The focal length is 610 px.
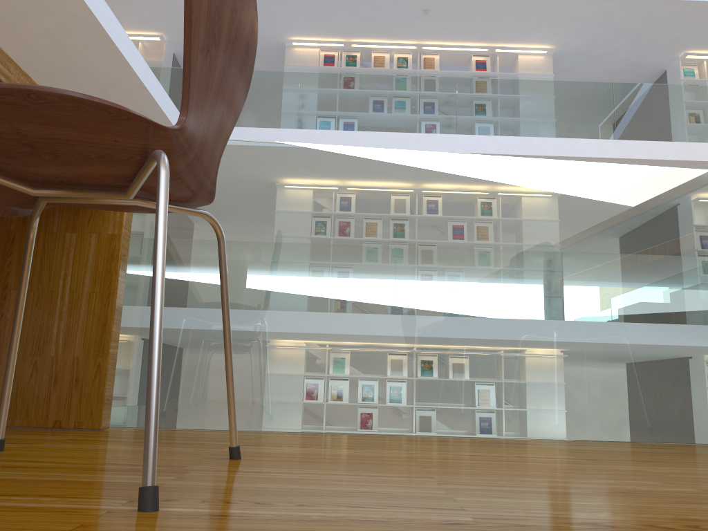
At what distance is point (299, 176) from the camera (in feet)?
5.44

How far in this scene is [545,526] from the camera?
517mm

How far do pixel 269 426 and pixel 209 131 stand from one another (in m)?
0.91

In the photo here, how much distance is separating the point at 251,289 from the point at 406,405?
1.63 ft

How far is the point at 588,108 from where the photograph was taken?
279 inches

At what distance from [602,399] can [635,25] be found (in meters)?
7.61

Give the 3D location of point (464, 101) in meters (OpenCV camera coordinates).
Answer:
(1.27, -1.89, 7.08)

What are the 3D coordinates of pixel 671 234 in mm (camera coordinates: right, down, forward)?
(889, -86, 1720)

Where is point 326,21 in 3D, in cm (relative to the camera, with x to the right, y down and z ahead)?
(-35, -314, 789)

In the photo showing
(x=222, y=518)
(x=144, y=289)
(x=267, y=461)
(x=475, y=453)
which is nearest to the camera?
(x=222, y=518)

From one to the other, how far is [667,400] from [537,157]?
5.64 meters

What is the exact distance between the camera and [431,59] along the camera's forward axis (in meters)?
8.38

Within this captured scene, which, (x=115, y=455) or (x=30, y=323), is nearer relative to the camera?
(x=115, y=455)

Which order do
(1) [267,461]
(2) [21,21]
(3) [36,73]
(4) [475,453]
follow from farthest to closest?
(3) [36,73], (2) [21,21], (4) [475,453], (1) [267,461]

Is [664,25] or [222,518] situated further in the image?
[664,25]

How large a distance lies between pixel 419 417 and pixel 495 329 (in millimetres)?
307

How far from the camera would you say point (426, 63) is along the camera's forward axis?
836 cm

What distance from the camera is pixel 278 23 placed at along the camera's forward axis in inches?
314

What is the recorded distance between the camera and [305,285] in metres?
1.60

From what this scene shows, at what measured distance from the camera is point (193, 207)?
0.93 metres

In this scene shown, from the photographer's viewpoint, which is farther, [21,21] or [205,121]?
[21,21]

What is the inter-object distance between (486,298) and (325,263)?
0.44 m

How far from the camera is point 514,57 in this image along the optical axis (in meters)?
8.51
